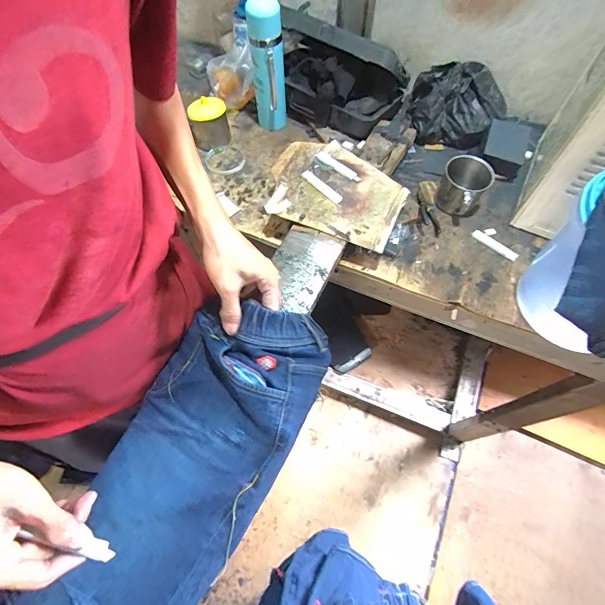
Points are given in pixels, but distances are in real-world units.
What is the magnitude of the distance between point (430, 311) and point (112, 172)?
20.81 inches

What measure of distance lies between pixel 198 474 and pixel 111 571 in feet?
0.412

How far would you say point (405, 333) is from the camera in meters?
1.402

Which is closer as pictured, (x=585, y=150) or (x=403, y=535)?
(x=585, y=150)

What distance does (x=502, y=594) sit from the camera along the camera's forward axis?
1.060 m

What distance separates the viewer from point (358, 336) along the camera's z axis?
4.485ft

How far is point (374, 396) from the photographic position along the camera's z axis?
4.248 feet

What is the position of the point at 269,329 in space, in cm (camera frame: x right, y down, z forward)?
(-4.1, 3.3, 43.4)

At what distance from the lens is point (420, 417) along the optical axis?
1249 millimetres

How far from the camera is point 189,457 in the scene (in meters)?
0.422

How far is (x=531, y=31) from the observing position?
2.248 ft

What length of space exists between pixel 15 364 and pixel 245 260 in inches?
9.51

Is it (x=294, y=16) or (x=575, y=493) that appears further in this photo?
(x=575, y=493)

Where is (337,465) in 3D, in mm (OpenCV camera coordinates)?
(124, 580, 1241)

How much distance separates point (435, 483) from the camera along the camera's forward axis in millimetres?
1201

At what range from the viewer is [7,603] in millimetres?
608

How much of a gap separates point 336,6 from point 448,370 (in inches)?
47.06

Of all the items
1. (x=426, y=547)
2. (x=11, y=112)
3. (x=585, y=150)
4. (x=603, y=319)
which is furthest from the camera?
(x=426, y=547)

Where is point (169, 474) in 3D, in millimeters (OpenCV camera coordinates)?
(-159, 205, 416)

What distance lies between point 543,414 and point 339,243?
2.112 ft

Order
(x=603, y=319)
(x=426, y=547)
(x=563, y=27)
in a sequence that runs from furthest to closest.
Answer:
(x=426, y=547)
(x=563, y=27)
(x=603, y=319)

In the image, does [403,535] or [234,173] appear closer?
[234,173]

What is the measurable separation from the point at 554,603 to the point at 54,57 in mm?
1636
